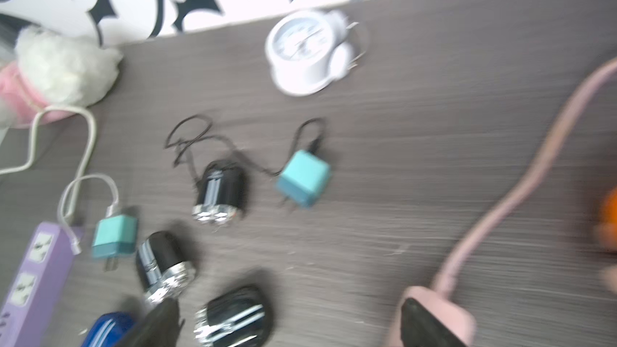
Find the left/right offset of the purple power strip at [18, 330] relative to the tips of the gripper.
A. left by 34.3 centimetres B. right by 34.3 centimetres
A
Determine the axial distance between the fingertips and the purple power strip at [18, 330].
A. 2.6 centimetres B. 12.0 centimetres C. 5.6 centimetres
B
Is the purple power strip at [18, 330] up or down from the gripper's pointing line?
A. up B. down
B
